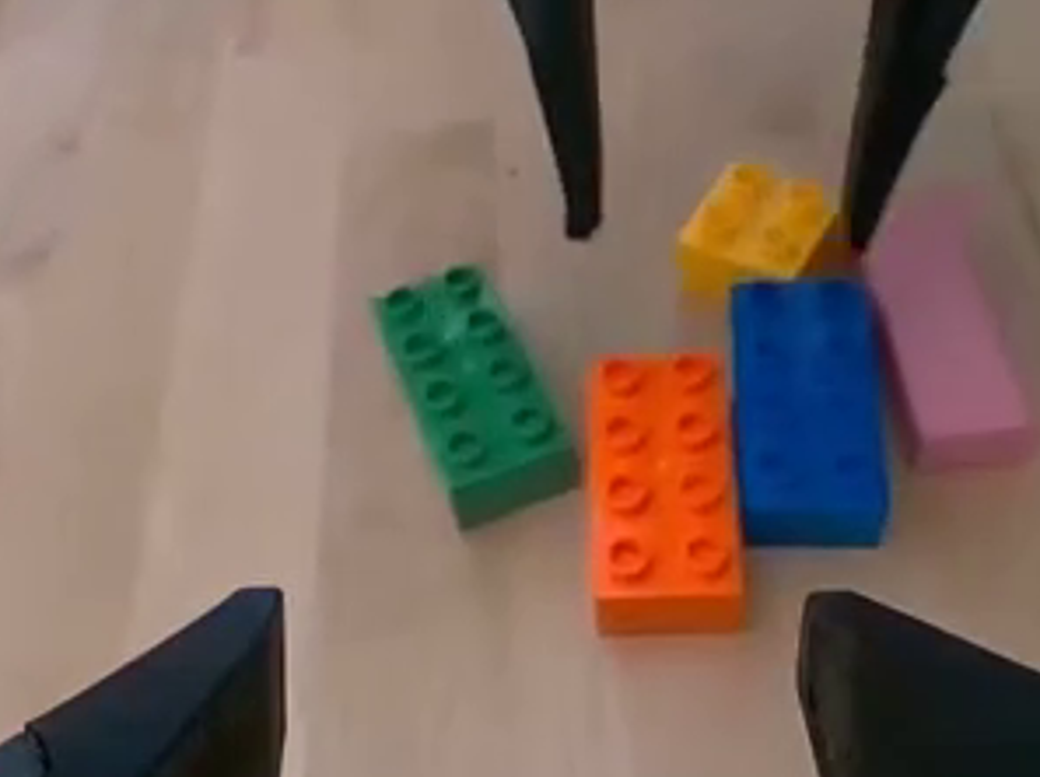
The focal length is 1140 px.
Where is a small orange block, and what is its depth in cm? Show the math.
Pixel: (660, 439)
Opposite edges: (656, 359), (669, 632)
Span in the image = sqrt((669 - 656)**2 + (632 - 359)**2) = 273 px
Actual span ~ 6.5 cm
Distance = focal length * actual span / span in the image = 1140 * 6.5 / 273 = 27.1 cm
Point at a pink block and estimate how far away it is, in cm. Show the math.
Pixel: (964, 404)
Opposite edges: (886, 350), (995, 323)
Span in the image = sqrt((995 - 886)**2 + (350 - 323)**2) = 112 px
Actual span ~ 2.6 cm
Distance = focal length * actual span / span in the image = 1140 * 2.6 / 112 = 26.5 cm
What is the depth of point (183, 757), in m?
0.077
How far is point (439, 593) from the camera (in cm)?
27.0
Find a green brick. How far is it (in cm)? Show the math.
Pixel: (488, 421)
Opposite edges: (417, 419), (532, 367)
Span in the image = sqrt((532 - 417)**2 + (419 - 367)**2) = 126 px
Actual span ~ 3.0 cm
Distance = focal length * actual span / span in the image = 1140 * 3.0 / 126 = 27.1 cm
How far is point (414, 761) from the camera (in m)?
0.248
